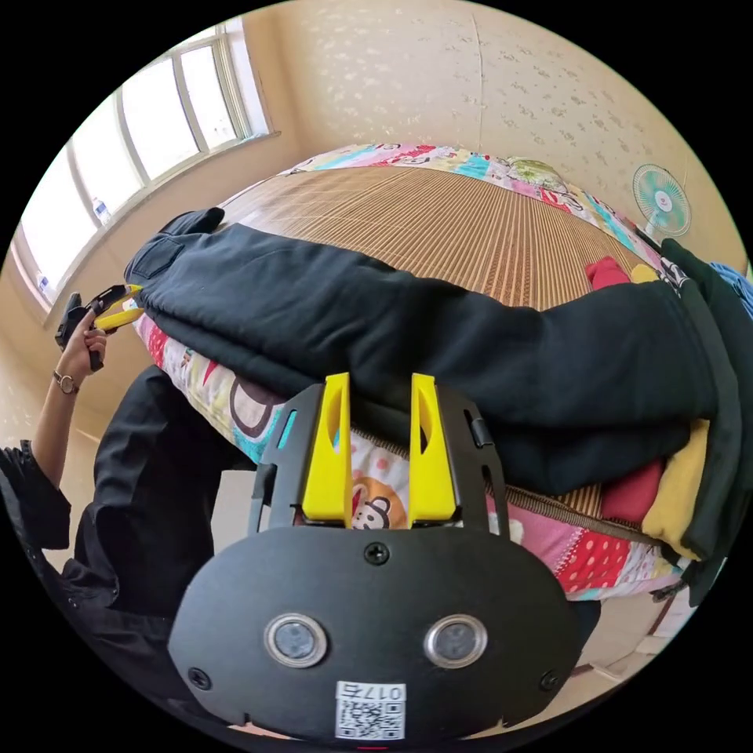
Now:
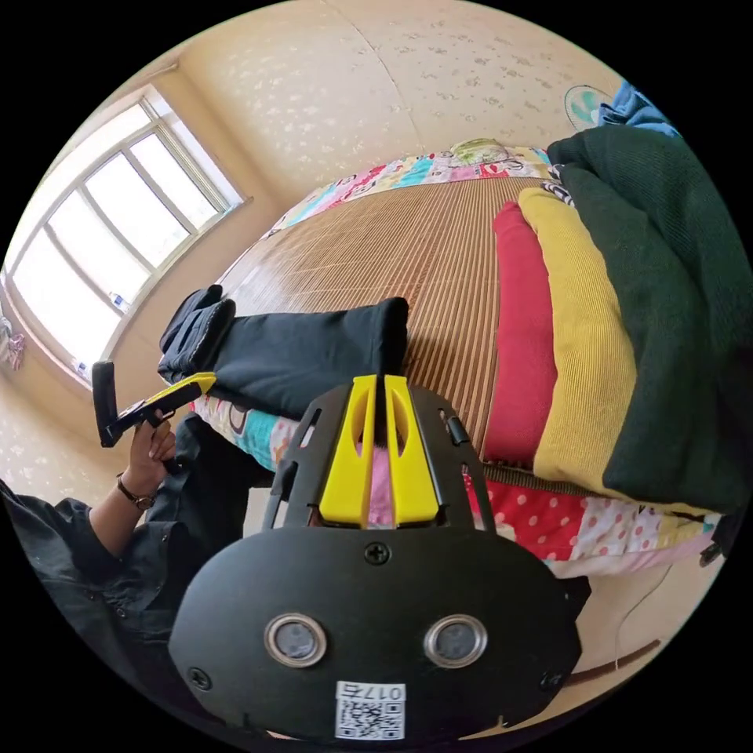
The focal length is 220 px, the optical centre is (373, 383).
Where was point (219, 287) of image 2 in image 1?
[220, 211]
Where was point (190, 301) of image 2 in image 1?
[179, 222]
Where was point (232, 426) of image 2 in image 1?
[232, 416]
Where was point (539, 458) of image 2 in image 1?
[650, 519]
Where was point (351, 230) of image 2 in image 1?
[413, 196]
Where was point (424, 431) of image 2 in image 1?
moved
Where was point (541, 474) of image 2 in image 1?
[646, 530]
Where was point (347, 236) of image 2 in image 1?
[410, 201]
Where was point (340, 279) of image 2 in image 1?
[415, 248]
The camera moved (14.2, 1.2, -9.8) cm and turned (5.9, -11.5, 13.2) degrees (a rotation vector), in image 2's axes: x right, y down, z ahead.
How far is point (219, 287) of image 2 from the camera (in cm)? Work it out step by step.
In image 1: (220, 211)
Lens distortion: too large to triangulate
Estimated depth ≈ 71.1 cm
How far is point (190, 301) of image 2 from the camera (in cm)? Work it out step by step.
In image 1: (179, 222)
Lens distortion: too large to triangulate
Estimated depth ≈ 73.1 cm
